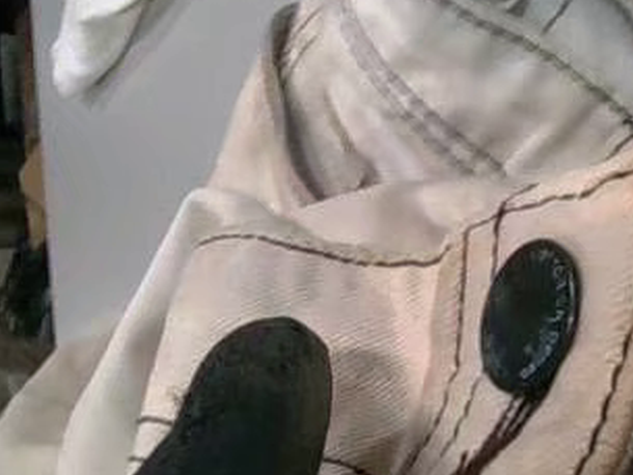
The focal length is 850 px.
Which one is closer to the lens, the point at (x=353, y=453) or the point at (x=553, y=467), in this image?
point at (x=553, y=467)
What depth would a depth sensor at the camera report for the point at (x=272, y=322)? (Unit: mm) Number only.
91
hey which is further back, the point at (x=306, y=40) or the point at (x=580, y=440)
point at (x=306, y=40)
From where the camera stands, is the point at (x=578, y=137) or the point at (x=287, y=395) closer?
point at (x=287, y=395)
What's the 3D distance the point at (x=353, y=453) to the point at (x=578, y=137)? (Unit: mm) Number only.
62
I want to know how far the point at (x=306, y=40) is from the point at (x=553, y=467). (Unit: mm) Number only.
156
